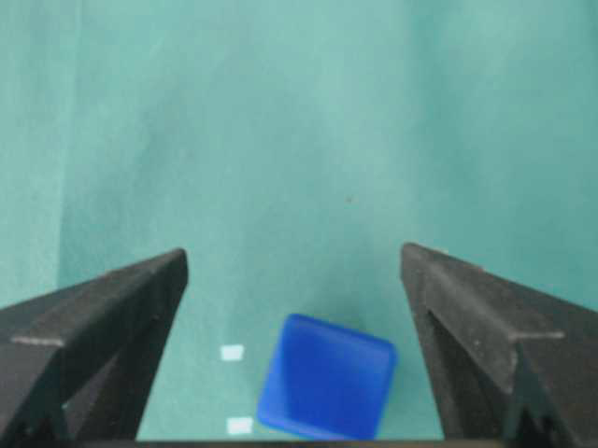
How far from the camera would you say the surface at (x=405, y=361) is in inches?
10.0
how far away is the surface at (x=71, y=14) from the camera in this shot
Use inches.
10.8
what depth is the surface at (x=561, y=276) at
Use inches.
10.3
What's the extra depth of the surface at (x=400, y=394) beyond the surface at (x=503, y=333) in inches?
6.2
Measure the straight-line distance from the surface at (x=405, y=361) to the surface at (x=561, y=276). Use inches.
3.0
